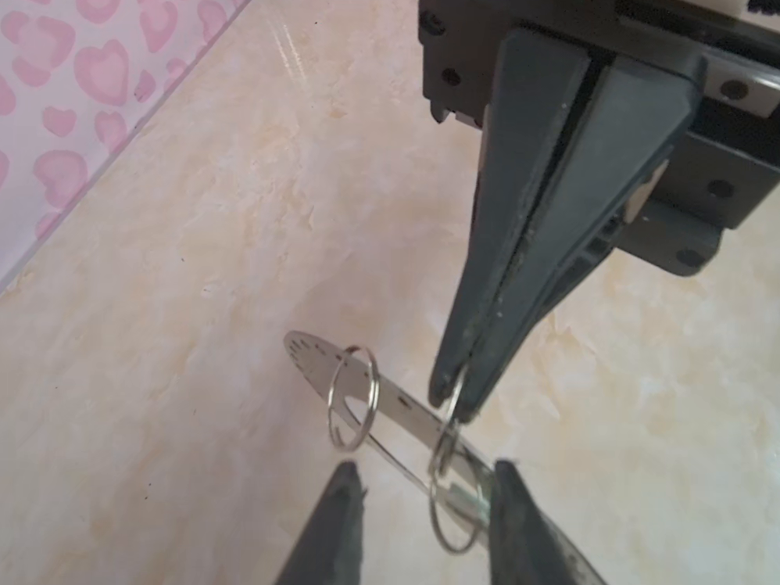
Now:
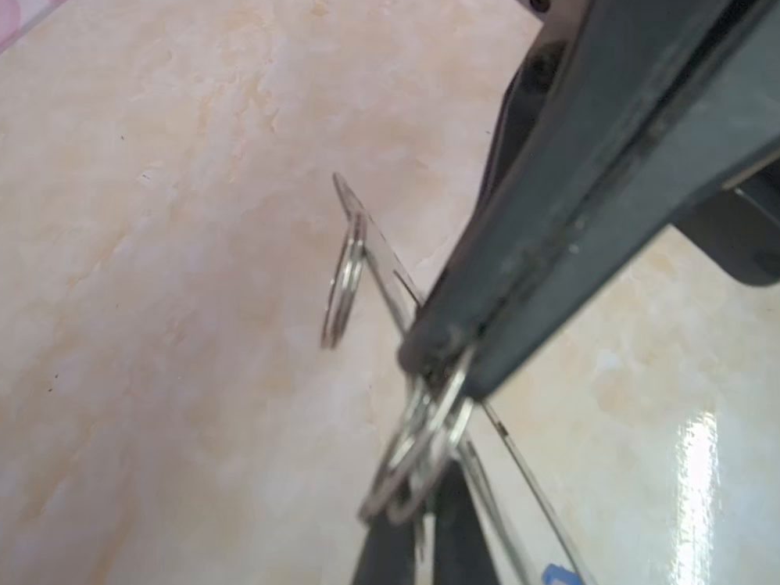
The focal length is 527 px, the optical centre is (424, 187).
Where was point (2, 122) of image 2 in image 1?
[82, 265]
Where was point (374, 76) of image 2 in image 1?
[394, 161]
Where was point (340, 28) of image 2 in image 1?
[358, 124]
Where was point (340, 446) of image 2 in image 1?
[408, 510]
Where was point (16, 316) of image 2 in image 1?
[111, 435]
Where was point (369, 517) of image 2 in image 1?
moved
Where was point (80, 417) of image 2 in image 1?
[174, 518]
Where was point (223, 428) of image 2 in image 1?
[300, 509]
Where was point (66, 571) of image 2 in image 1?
out of view
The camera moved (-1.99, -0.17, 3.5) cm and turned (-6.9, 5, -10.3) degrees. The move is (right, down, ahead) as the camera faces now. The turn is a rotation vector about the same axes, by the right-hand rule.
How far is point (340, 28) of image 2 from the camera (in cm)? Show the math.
In image 1: (358, 124)
Lens distortion: small, but non-square pixels can throw off triangulation
Depth by eye ≈ 50.8 cm
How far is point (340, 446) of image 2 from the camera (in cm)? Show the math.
In image 1: (408, 510)
Lens distortion: small, but non-square pixels can throw off triangulation
Depth by eye ≈ 30.4 cm
